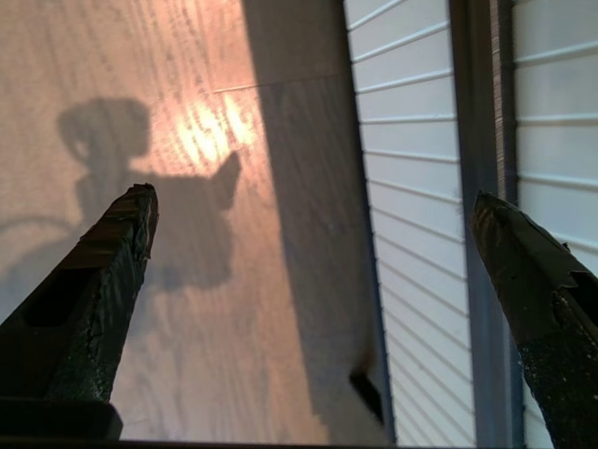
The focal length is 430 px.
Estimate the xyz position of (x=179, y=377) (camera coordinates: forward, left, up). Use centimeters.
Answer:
(44.2, 12.7, -16.1)

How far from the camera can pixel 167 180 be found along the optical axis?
0.398m

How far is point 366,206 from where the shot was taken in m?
0.342

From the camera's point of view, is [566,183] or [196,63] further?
[196,63]

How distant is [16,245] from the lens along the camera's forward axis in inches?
14.69

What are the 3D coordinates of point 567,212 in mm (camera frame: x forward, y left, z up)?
(149, -92, 4)

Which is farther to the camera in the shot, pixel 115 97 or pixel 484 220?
pixel 115 97

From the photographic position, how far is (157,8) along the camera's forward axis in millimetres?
365

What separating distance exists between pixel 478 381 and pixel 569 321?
143 millimetres

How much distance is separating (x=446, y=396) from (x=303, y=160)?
0.251 m

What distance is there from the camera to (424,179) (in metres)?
0.238

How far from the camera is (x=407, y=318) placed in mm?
306

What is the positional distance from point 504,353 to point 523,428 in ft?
0.131

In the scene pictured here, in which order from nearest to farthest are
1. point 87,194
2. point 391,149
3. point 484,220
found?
point 484,220, point 391,149, point 87,194

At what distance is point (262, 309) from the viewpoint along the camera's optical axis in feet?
1.479

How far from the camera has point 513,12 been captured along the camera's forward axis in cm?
15.2

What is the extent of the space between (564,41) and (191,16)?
0.325 m

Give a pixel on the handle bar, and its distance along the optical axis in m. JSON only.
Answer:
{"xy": [473, 117], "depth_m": 0.172}
